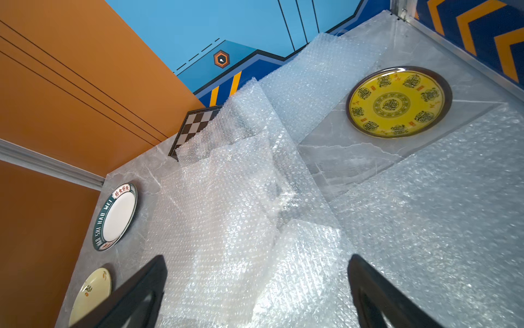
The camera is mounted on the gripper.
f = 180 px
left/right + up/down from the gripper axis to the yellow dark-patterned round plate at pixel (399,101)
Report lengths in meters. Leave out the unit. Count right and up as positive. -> (+0.26, +0.03)
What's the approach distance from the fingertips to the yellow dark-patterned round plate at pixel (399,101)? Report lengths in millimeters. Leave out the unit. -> 288
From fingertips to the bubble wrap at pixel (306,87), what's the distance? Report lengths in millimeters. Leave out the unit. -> 421
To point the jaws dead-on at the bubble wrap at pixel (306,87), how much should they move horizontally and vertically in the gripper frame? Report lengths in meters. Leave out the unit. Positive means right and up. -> (+0.11, +0.04)
